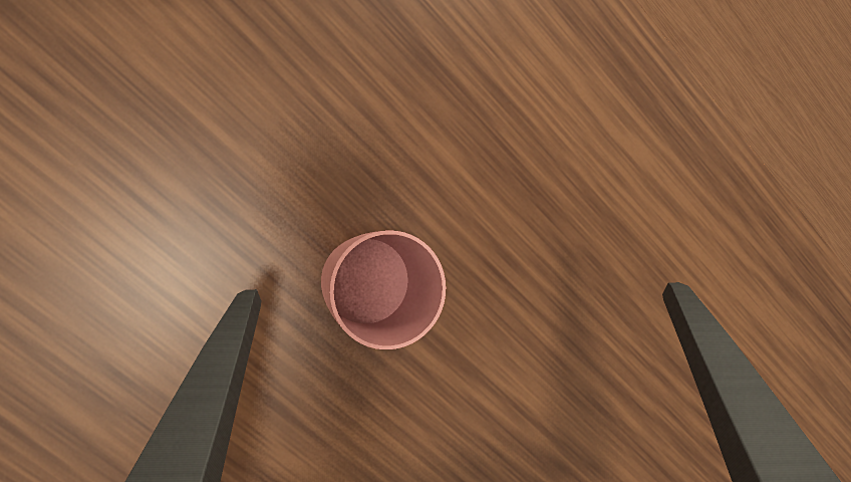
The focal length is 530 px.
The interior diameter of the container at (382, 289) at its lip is 3.4 cm.
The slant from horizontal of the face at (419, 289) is 87°.
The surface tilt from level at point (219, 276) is 0°.
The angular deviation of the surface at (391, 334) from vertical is 2°.
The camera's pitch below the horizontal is 72°.
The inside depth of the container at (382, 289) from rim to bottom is 3.5 cm.
